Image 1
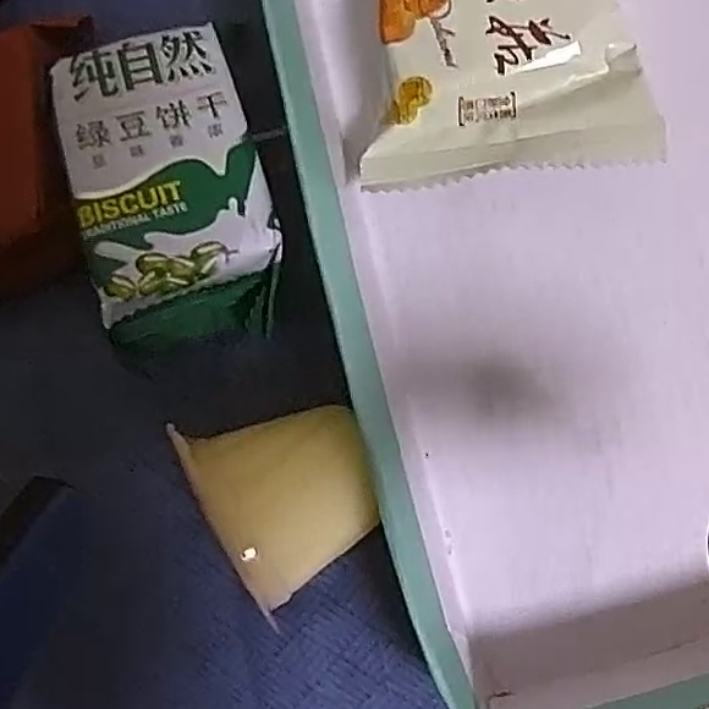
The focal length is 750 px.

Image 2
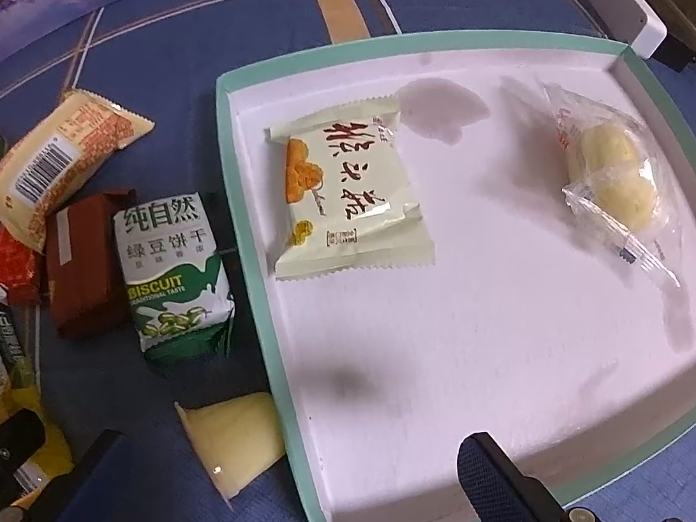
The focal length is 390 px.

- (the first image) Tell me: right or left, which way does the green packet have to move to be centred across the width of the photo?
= right
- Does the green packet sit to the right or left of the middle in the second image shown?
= left
